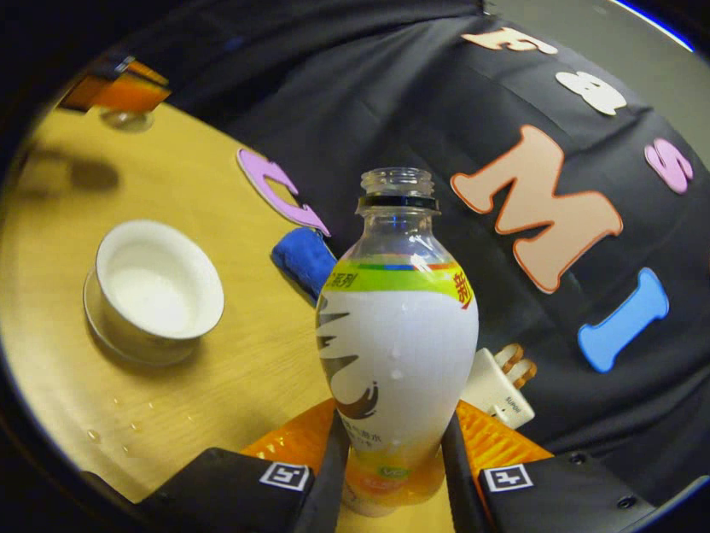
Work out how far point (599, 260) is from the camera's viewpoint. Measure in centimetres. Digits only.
47.3
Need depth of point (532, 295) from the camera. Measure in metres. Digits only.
0.546
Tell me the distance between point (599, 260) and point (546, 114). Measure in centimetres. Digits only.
49.9
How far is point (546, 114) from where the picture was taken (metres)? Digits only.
0.529
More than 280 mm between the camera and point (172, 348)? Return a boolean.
false
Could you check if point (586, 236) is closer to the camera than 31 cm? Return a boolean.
false
